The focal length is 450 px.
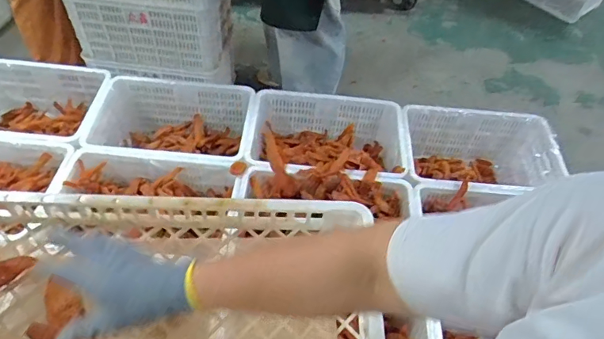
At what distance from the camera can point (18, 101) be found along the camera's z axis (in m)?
1.752

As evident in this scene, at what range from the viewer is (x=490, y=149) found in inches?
69.01

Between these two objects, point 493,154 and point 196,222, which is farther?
point 493,154

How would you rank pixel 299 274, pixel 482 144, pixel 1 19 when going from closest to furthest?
pixel 299 274 → pixel 482 144 → pixel 1 19

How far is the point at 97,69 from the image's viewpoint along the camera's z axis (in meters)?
1.699

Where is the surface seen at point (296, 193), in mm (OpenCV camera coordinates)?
(-18, 74, 1385)

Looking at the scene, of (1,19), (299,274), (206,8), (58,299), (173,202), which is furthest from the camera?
(1,19)

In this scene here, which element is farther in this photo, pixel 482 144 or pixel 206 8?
pixel 482 144

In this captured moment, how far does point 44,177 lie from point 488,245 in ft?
4.732

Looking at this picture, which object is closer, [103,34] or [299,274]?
[299,274]

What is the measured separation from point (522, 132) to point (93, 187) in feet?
5.011

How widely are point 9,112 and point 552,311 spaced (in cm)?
198.8

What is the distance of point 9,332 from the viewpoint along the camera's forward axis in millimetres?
534

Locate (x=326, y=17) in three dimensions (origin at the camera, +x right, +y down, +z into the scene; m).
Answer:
(0.083, -0.504, 1.496)

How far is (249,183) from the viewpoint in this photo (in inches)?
54.73

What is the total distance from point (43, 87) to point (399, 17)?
166.0 cm

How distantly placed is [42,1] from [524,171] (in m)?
1.816

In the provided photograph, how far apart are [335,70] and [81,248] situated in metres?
1.318

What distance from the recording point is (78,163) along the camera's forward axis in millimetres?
1388

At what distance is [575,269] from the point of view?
0.808ft

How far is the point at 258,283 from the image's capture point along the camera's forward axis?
448mm

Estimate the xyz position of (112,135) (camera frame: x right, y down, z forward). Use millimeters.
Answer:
(-694, -124, 1661)

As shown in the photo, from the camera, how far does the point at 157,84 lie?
1.667m
